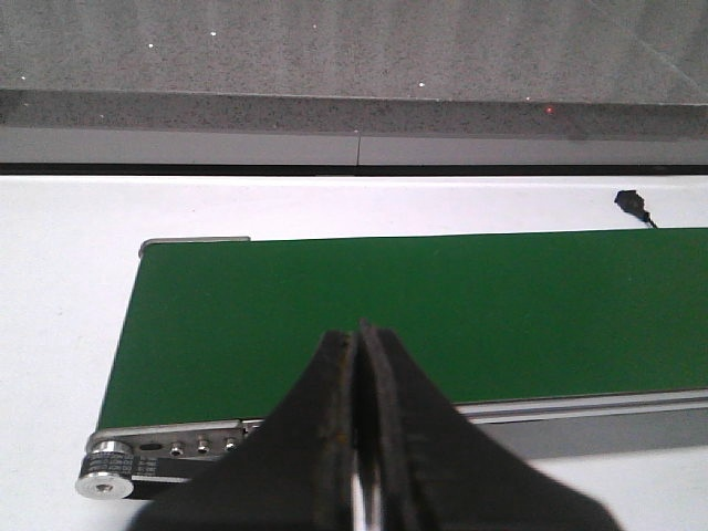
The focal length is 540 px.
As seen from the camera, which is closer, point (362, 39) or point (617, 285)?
point (617, 285)

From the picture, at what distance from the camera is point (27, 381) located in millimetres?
391

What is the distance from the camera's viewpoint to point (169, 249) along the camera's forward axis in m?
0.40

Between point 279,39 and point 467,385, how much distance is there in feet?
1.57

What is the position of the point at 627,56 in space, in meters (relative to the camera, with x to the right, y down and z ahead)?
(0.330, -0.223, 0.663)

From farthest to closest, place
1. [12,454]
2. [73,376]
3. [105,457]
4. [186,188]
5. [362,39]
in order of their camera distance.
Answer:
[362,39], [186,188], [73,376], [12,454], [105,457]

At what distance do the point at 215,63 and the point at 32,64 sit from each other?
0.593 feet

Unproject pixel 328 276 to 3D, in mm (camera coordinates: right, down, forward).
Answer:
(-20, 26, 394)

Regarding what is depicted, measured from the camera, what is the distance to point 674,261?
424 mm

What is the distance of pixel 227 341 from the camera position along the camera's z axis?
0.34 m

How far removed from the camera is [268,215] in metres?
0.55

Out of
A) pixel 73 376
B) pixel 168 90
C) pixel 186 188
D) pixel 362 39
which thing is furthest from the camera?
pixel 362 39

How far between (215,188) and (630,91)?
45.7 cm

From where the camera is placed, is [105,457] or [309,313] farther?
[309,313]

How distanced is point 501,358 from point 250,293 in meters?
0.17

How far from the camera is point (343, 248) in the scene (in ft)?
1.37

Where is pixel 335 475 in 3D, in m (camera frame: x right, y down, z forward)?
(-0.002, 0.028, 0.066)

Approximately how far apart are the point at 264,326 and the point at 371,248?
108mm

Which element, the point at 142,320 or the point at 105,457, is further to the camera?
the point at 142,320

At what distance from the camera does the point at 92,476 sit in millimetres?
273

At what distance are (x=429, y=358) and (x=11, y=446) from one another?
10.89 inches

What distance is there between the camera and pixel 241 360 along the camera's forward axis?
334 mm

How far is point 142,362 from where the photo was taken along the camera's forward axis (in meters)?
0.33
